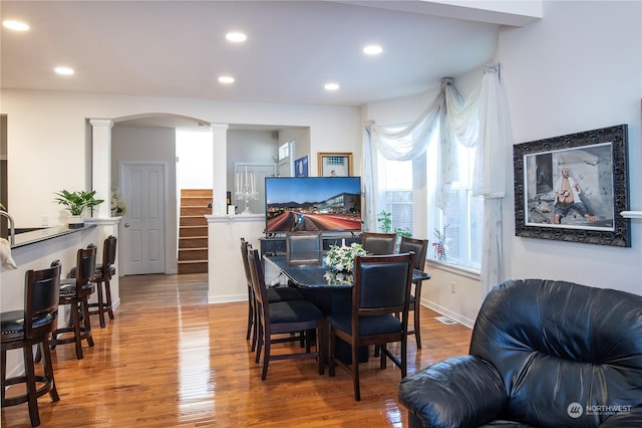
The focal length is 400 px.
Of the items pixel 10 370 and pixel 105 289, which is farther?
pixel 105 289

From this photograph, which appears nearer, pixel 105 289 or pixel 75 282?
pixel 75 282

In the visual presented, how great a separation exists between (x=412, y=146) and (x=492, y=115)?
1792mm

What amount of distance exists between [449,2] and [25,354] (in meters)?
3.60

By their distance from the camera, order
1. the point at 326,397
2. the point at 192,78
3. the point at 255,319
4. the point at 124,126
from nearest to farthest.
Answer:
the point at 326,397, the point at 255,319, the point at 192,78, the point at 124,126

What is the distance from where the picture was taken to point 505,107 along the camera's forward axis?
324cm

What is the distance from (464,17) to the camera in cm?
288

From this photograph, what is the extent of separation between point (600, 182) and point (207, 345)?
353 cm

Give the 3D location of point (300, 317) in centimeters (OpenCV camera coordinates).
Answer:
(-16, 82, 311)

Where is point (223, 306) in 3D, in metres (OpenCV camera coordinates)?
(-1.33, 1.26, 5.37)

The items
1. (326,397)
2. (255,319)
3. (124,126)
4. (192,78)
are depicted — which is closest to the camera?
(326,397)

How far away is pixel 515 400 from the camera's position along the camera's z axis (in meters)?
1.81

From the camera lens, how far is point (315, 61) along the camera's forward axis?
159 inches

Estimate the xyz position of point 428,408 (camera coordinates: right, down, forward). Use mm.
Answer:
(444, 800, 1629)

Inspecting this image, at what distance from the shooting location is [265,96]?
5.42 m

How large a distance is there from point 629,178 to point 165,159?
752cm

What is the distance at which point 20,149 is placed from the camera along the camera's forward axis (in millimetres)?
4969

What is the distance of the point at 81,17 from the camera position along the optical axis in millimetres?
3033

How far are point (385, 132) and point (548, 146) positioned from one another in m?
2.82

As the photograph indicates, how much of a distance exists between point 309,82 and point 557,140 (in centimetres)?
291

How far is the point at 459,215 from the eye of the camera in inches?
185

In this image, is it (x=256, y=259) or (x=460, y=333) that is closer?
(x=256, y=259)

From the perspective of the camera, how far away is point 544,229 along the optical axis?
2.89 metres
